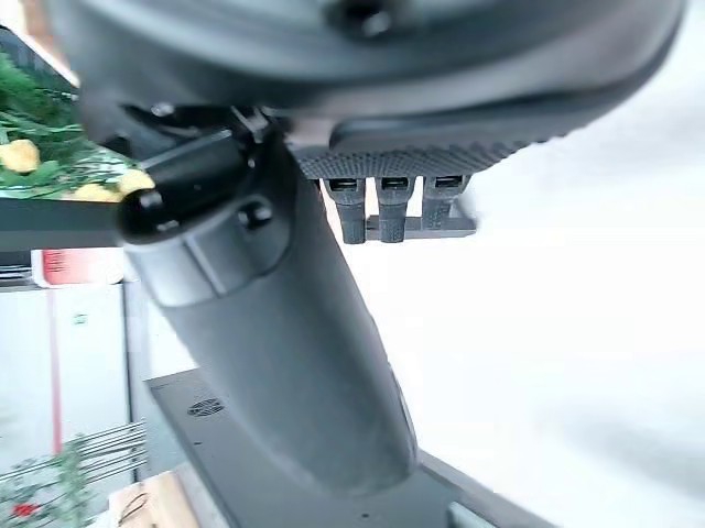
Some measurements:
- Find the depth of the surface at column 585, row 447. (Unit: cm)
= 51.2
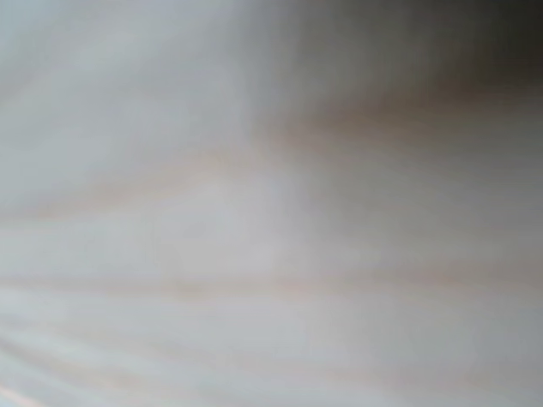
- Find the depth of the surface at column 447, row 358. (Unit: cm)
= 5.8
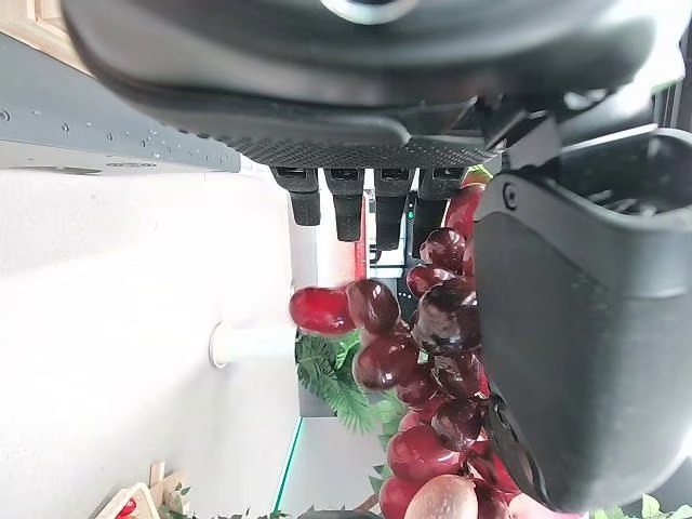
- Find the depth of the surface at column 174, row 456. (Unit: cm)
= 98.4
